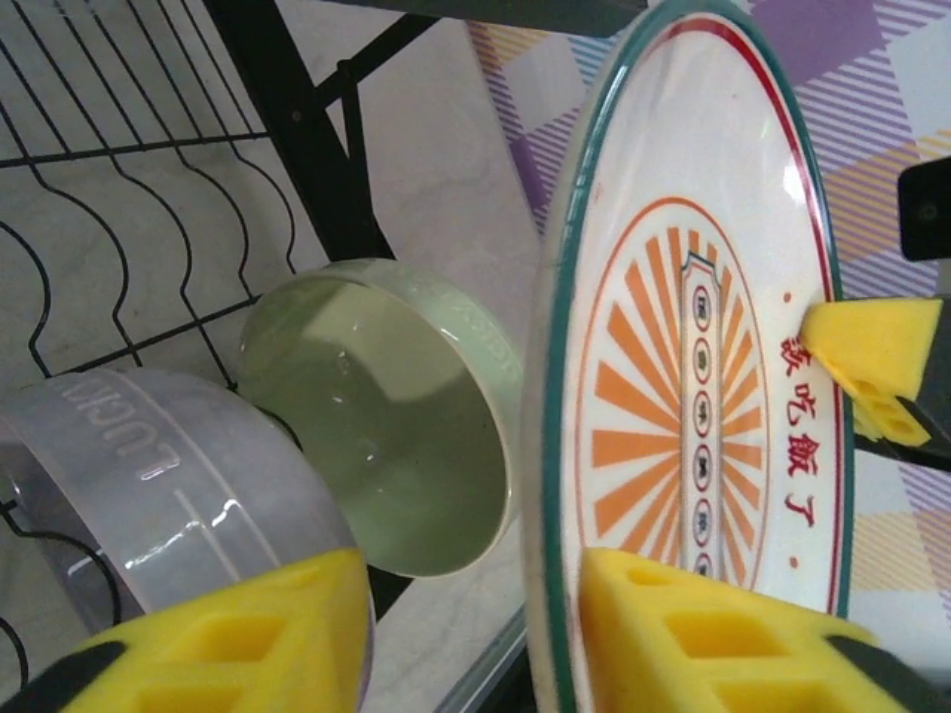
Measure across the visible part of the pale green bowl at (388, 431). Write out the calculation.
Real span ≈ 13.6 cm
Opposite edges: (305, 273), (503, 535)
Apparent span = sqrt((503 - 305)^2 + (535 - 273)^2) = 328 px
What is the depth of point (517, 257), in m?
0.599
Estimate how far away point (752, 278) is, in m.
0.177
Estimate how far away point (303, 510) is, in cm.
15.9
